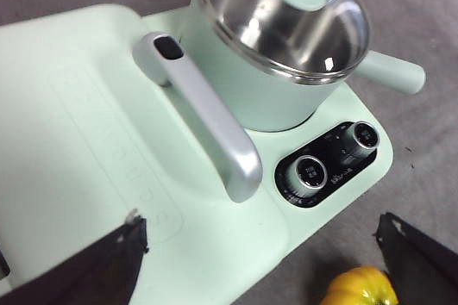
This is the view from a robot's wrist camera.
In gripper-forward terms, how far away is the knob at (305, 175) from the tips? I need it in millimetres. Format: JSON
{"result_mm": 197}
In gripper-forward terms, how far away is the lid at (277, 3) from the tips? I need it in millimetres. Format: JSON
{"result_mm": 222}
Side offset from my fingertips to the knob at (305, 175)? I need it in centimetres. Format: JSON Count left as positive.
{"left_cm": -3.5}
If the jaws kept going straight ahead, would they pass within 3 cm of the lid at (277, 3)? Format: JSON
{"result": false}
